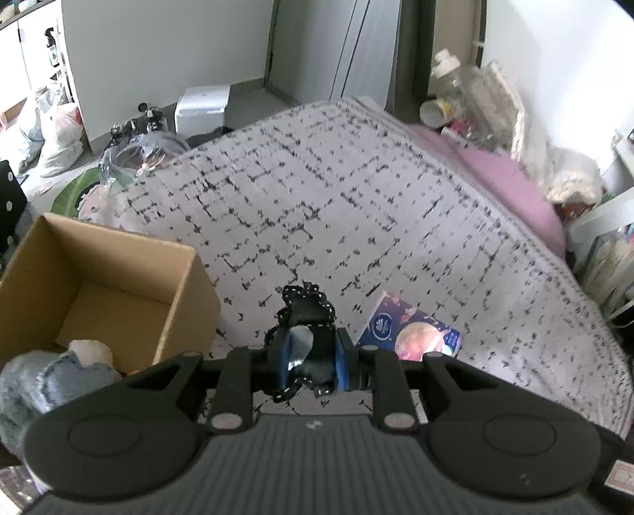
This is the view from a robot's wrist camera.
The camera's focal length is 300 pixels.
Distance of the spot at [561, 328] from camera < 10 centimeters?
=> No
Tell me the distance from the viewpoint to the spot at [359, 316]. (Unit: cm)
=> 26.1 centimeters
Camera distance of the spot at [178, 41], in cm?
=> 83.2 centimeters
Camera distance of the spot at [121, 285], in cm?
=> 21.2 centimeters
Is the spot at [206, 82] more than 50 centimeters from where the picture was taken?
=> Yes
